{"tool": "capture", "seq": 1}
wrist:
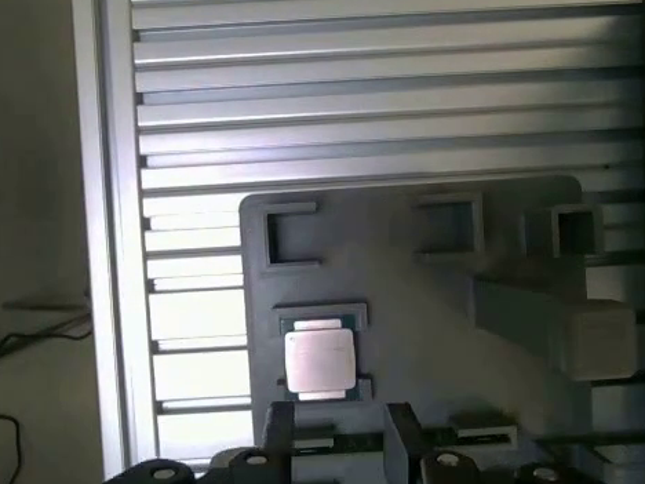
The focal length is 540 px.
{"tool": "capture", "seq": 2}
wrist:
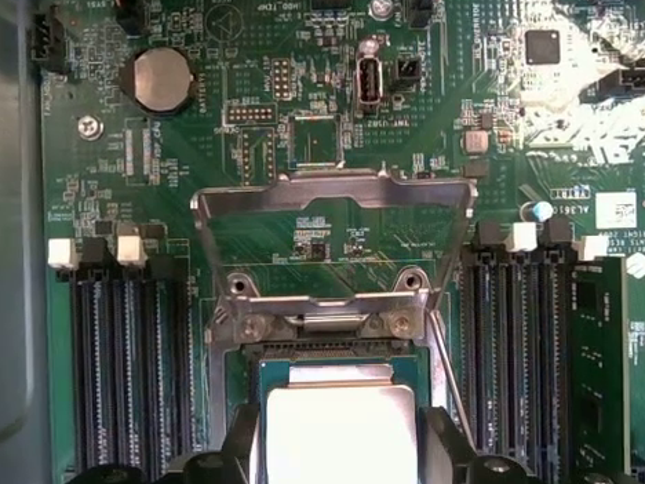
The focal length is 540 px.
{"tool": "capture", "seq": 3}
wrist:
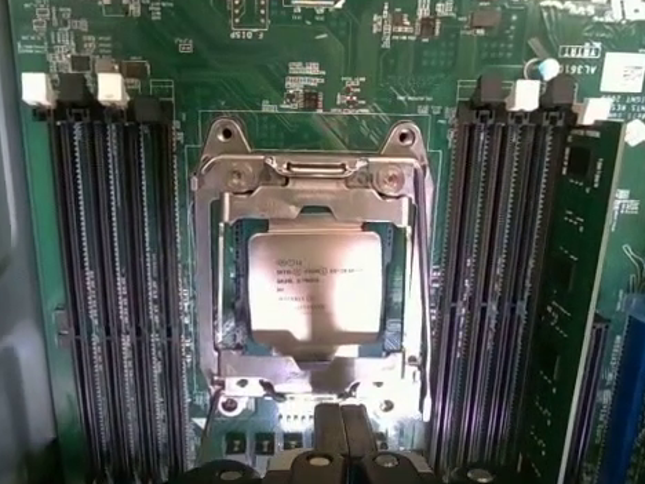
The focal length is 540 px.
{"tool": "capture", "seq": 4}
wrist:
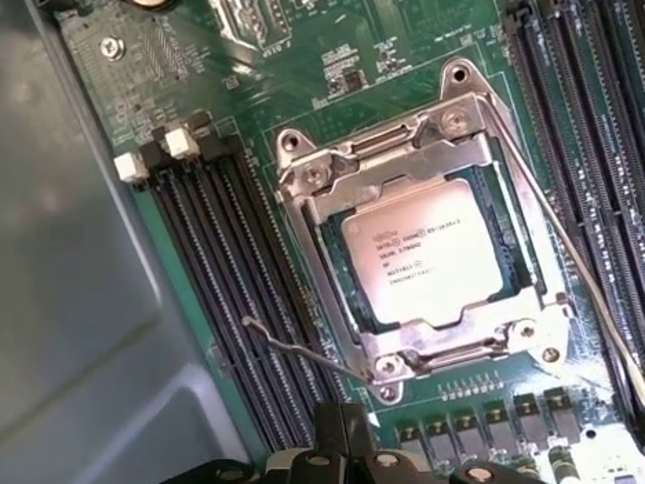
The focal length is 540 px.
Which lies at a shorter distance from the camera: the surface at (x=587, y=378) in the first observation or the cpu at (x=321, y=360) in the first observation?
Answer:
The surface at (x=587, y=378) in the first observation.
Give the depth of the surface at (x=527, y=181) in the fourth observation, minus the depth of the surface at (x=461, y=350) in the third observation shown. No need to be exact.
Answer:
-3 centimeters.
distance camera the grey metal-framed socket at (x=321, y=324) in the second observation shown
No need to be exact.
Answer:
17 centimeters.
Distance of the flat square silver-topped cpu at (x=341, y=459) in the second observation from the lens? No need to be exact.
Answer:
13 centimeters.
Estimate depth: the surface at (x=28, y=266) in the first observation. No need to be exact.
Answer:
113 centimeters.
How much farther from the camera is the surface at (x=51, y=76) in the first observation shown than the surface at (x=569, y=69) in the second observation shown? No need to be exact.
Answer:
95 centimeters.
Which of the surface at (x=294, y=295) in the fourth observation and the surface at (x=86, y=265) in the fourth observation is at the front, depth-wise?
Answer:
The surface at (x=86, y=265) in the fourth observation.
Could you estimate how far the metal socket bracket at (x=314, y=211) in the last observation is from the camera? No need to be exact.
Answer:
18 centimeters.
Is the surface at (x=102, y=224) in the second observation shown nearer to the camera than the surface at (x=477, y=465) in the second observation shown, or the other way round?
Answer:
The surface at (x=477, y=465) in the second observation shown.
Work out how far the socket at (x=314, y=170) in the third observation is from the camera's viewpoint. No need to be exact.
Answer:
17 centimeters.
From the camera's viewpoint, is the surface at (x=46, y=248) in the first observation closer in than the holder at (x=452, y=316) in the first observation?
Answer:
No.
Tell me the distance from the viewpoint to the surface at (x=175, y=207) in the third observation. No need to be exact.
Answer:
17 centimeters.
